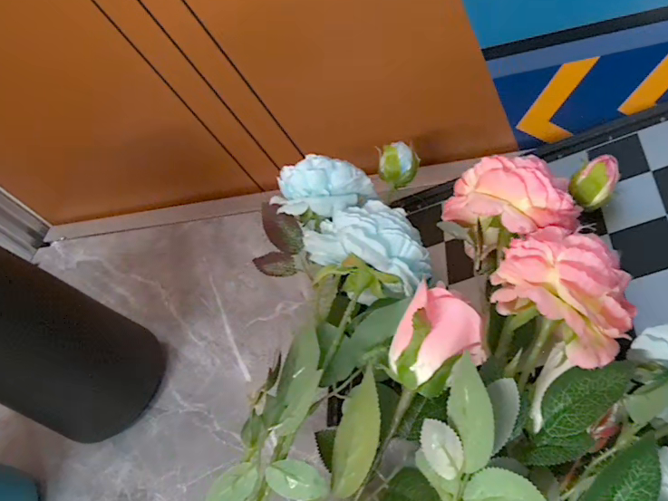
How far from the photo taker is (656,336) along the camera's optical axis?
286 mm

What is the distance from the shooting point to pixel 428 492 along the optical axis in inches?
11.76

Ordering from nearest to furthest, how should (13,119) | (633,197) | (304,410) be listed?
(304,410)
(633,197)
(13,119)

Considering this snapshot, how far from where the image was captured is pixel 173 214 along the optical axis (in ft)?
2.25

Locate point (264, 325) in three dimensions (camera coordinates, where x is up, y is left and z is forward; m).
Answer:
(-0.058, 0.052, 0.521)

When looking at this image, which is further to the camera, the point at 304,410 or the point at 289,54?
the point at 289,54

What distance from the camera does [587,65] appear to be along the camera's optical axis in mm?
425

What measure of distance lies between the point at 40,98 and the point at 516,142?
0.44m

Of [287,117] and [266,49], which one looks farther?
[287,117]

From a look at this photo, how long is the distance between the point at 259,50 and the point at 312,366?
0.869ft

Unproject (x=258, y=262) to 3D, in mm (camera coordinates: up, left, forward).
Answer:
(-8, 46, 428)

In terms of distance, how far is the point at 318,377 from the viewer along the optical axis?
1.115 feet

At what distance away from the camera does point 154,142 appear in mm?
649

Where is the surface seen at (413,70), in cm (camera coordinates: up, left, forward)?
(12.9, -6.4, 48.0)

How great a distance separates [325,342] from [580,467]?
0.544ft

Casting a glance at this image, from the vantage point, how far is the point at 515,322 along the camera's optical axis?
0.32 meters

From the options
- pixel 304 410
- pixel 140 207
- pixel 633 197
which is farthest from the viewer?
pixel 140 207

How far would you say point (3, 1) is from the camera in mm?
560

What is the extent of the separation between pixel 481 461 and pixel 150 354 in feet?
1.14

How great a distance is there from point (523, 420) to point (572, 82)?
259 millimetres

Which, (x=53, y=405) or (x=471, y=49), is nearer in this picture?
(x=471, y=49)

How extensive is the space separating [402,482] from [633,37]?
0.31m

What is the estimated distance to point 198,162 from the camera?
2.143 feet
